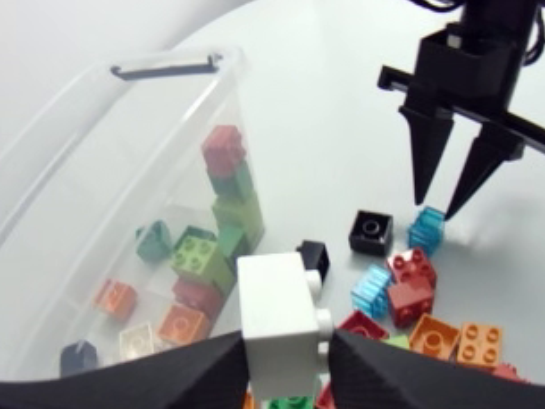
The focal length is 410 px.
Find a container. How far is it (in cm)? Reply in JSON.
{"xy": [74, 279], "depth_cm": 16.6}
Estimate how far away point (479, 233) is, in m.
0.334
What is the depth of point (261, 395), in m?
0.106
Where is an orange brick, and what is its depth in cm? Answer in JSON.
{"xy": [435, 334], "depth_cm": 26.8}
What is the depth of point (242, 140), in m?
0.320
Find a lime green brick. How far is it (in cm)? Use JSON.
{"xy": [201, 263], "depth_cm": 29.6}
